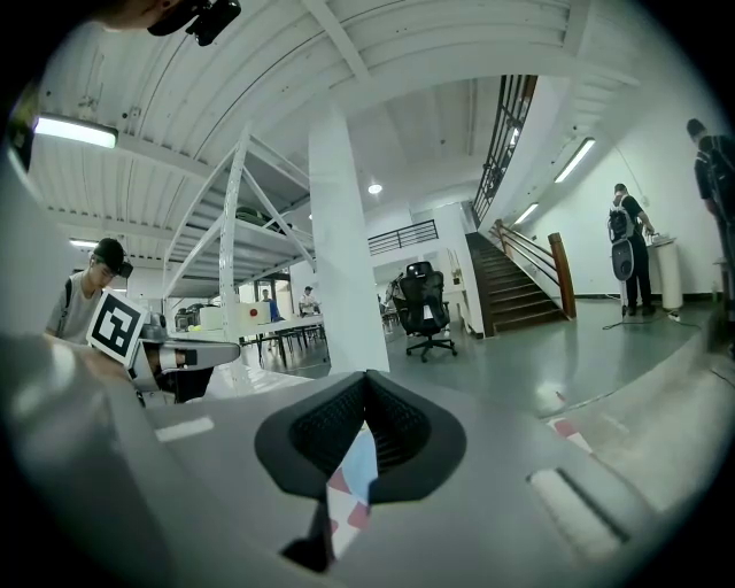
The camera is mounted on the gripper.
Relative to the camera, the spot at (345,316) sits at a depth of 80.7 cm.
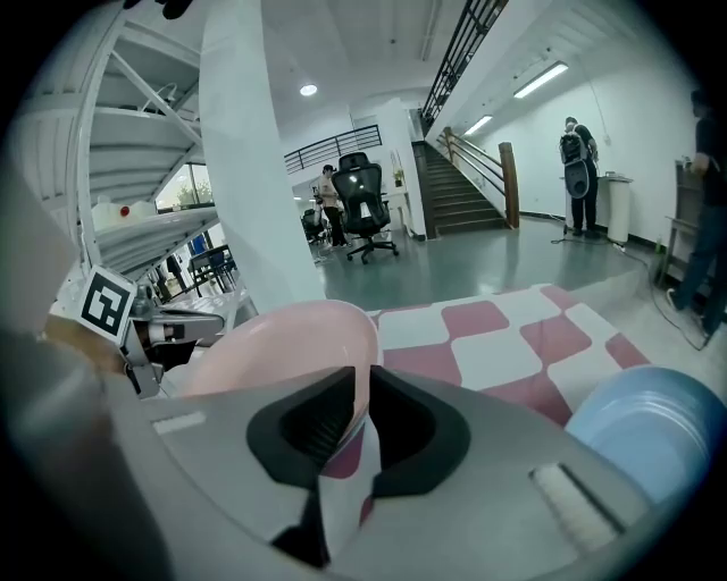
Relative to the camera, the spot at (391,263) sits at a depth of 173.6 cm.
